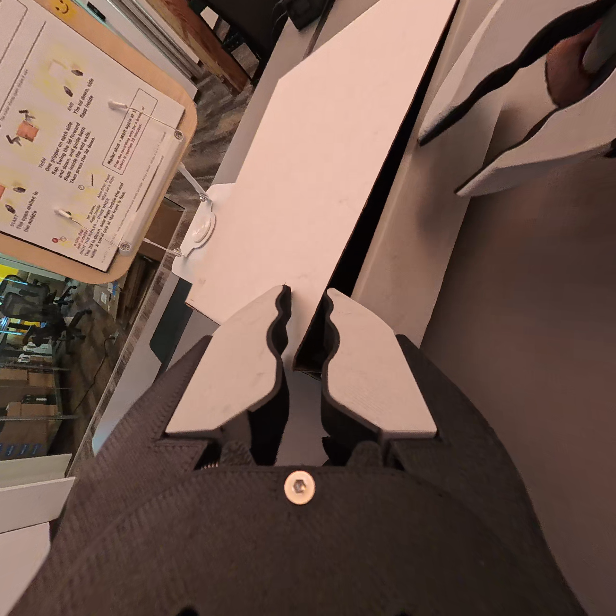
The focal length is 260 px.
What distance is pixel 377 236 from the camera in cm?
14.3

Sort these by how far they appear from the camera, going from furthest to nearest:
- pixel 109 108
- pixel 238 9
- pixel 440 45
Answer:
pixel 238 9 → pixel 109 108 → pixel 440 45

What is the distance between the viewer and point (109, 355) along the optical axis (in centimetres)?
283.3

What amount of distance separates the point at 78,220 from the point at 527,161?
1.670 ft

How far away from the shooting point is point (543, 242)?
199 millimetres

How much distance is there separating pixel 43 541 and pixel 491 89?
12.477 ft

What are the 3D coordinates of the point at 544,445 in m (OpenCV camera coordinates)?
(0.154, 0.089, 0.168)

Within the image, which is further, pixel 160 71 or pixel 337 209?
pixel 160 71

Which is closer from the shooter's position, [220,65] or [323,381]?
[323,381]

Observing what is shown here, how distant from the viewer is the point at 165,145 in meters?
0.399

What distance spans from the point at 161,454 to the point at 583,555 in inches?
9.23

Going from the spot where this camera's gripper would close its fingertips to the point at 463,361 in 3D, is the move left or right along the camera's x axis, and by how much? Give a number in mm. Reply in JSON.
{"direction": "right", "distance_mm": 126}

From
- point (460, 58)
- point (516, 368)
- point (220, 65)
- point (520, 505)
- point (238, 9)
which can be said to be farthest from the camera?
point (220, 65)

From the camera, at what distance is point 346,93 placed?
0.185 meters

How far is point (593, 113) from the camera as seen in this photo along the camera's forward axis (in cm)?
10.5

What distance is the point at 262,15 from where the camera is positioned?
3.094ft

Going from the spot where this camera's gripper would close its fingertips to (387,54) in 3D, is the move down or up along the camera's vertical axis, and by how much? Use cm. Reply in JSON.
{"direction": "up", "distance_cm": 15.3}

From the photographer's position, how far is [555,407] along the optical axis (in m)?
0.170

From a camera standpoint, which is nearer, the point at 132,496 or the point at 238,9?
the point at 132,496

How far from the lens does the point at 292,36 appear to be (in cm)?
58.5

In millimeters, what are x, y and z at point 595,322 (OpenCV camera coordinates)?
(189, 9, 170)

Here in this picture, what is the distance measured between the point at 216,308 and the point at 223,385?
0.418 ft

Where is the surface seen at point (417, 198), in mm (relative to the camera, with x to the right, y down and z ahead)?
(66, -66, 155)

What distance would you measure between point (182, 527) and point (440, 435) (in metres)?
0.057

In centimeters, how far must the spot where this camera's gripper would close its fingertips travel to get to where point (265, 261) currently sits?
5.2

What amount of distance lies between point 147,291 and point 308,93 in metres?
2.932

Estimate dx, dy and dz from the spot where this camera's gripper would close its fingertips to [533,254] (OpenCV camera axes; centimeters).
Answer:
(17.6, -3.2, 5.7)
